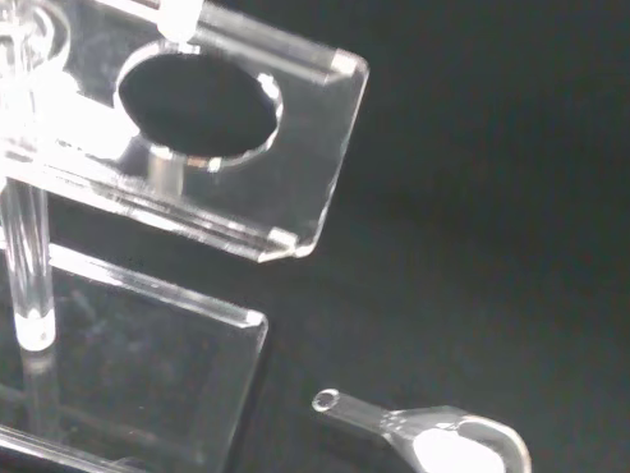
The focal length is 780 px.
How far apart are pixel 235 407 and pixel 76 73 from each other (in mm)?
199

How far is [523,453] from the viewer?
380 mm

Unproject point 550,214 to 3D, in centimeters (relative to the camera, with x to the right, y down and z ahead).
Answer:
(14.6, -1.4, 48.7)

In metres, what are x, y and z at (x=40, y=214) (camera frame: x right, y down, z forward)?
(-0.098, -0.008, 0.279)

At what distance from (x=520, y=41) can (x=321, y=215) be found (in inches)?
16.67

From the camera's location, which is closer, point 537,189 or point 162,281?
point 162,281

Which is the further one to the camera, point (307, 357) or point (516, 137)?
point (516, 137)

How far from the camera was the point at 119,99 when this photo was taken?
0.213m

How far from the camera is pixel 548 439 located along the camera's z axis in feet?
1.308

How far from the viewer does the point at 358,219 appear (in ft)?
1.472

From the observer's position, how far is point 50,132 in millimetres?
203

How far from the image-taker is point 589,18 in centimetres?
61.2

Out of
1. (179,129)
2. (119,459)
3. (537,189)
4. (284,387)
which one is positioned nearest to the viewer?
(119,459)

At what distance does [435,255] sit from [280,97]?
0.241 meters

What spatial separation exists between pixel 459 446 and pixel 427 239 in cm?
12.3

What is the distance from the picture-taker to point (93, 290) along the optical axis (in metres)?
0.382

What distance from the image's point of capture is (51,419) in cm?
34.4
